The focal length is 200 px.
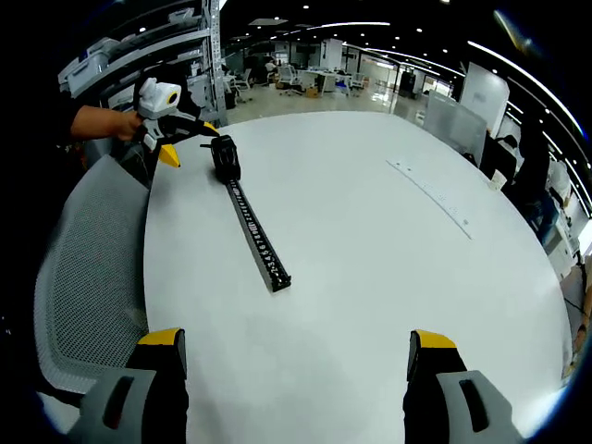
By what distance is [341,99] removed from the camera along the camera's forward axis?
3.386m

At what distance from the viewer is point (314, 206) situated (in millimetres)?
318

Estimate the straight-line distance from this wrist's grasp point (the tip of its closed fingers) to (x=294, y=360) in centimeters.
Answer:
8.9

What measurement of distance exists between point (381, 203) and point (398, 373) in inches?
10.93

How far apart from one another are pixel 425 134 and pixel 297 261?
82.4cm

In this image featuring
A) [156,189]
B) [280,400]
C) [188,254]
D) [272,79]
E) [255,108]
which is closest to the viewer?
[280,400]

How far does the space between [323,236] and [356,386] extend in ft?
0.671

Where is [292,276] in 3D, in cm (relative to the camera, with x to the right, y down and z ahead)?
(-0.6, 5.0, 24.2)

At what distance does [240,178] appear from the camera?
36.2 cm

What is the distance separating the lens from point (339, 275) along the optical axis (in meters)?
0.243

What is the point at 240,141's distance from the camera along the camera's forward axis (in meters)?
0.472

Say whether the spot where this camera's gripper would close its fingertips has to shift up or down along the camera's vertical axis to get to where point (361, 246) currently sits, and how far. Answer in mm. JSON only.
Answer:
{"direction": "up", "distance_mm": 47}

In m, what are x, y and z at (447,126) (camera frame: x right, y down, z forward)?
(0.836, -0.615, 0.722)

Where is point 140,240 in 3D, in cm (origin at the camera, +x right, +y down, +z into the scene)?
(-31.4, 0.8, 29.7)

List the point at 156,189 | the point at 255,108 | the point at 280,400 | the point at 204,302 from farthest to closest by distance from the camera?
the point at 255,108, the point at 156,189, the point at 204,302, the point at 280,400

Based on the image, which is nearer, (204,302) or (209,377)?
(209,377)

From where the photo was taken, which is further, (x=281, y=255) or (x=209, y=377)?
(x=281, y=255)

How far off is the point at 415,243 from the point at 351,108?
368.8cm

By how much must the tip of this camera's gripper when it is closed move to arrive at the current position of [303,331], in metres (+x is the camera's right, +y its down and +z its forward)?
(0.003, 0.045, 0.074)

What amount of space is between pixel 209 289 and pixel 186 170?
31.9 centimetres

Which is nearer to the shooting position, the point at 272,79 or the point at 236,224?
the point at 236,224

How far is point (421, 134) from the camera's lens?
2.048 feet

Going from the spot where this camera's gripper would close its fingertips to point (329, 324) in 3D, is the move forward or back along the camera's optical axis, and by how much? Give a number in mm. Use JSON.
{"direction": "forward", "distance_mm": 79}

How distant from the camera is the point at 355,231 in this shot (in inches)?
11.33

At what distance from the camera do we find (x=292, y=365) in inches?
6.90

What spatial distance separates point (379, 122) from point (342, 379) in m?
0.823

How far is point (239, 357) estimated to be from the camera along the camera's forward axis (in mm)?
178
